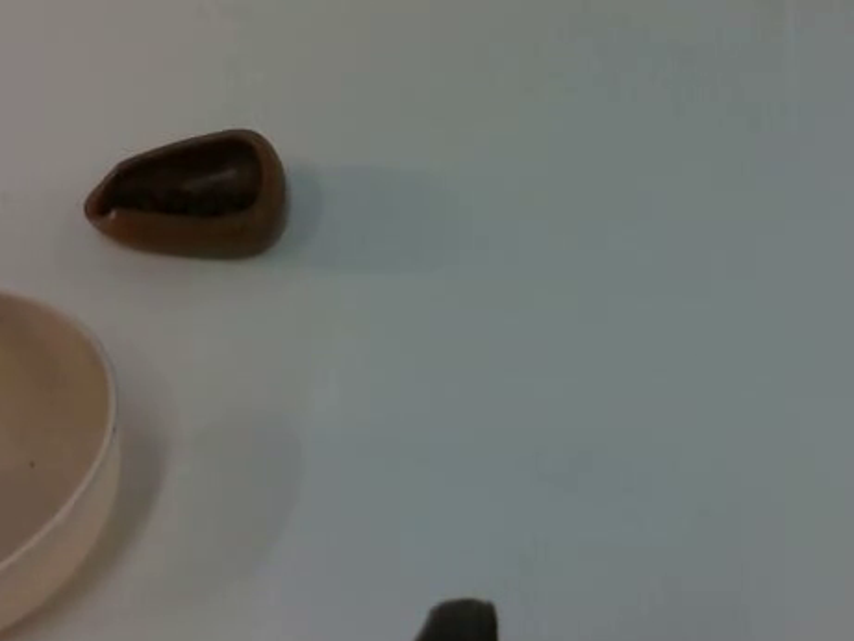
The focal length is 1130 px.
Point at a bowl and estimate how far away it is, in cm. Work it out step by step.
Pixel: (36, 384)
Endpoints: (37, 302), (37, 606)
Size in pixels = 606 - 302 = 304 px
True size: about 11.5 cm
Depth = focal length * true size / size in pixels = 1130 * 11.5 / 304 = 42.7 cm
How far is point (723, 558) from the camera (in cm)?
43.2
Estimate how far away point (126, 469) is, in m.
0.469
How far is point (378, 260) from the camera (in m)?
0.546
